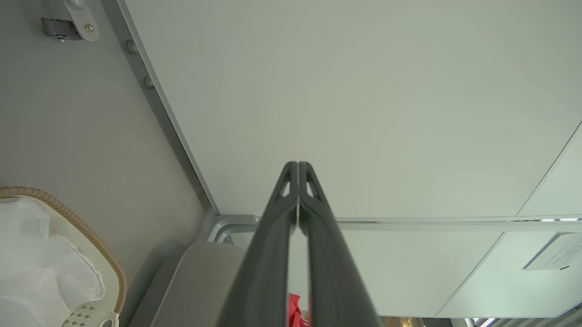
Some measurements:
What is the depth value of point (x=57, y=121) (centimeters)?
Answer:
Roughly 41.1 cm.
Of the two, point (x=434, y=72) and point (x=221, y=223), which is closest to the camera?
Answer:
Point (x=434, y=72).
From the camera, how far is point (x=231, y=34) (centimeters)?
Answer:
Roughly 50.5 cm.
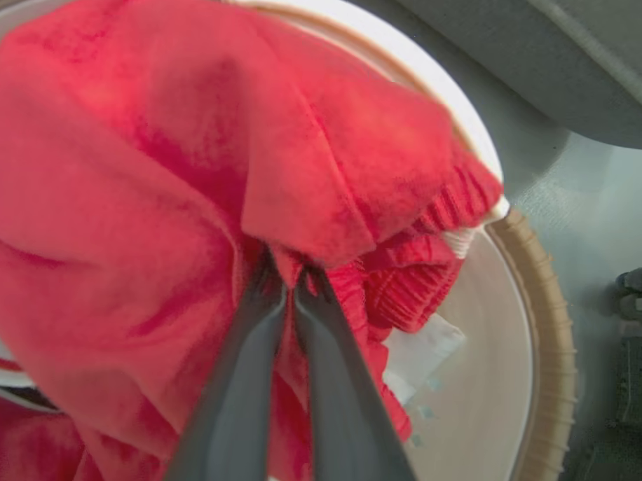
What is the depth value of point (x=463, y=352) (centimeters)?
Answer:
Roughly 15.6 cm.
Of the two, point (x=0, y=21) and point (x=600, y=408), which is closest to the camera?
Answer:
Point (x=0, y=21).
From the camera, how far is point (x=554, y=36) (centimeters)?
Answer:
Roughly 22.8 cm.
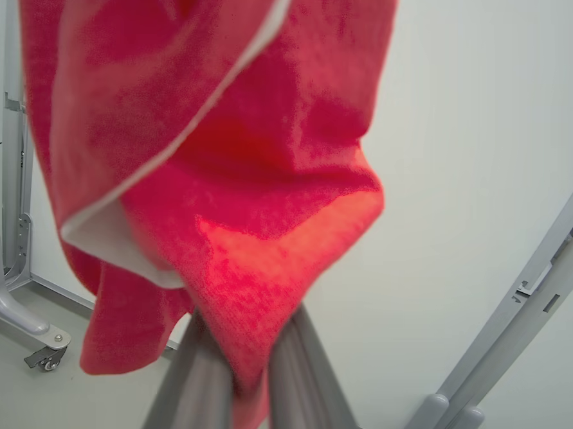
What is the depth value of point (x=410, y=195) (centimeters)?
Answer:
Roughly 55.5 cm.
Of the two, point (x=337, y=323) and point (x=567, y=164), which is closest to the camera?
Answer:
Point (x=567, y=164).
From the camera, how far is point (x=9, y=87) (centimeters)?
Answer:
Roughly 50.5 cm.
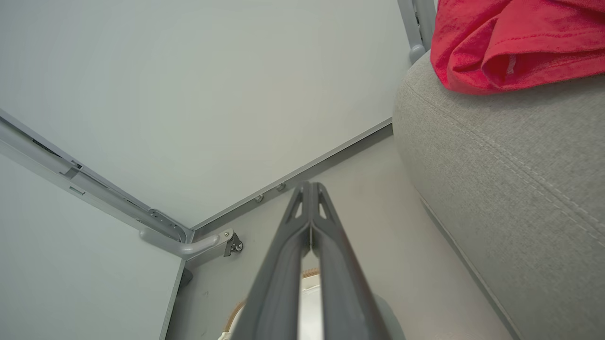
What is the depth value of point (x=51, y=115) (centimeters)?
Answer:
Roughly 57.2 cm.
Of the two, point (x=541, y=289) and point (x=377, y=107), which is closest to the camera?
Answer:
Point (x=541, y=289).
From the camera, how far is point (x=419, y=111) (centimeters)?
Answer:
Roughly 30.9 cm.
